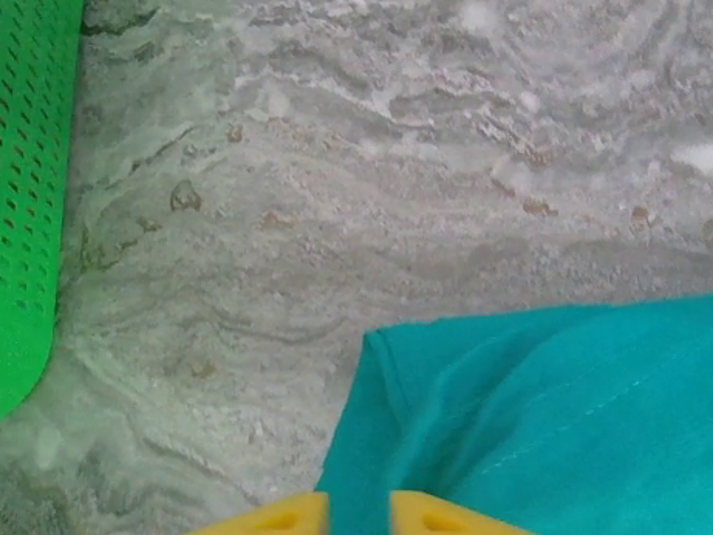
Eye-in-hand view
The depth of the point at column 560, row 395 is 19.6 centimetres.
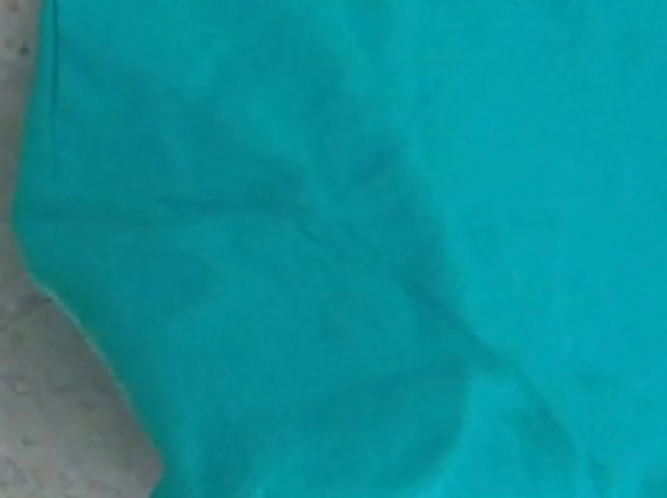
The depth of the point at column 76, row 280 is 22.2 centimetres.
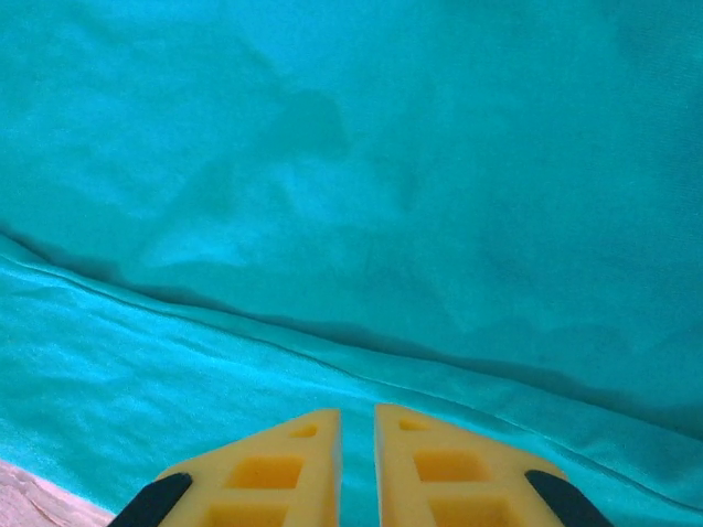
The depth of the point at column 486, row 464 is 6.7 centimetres.
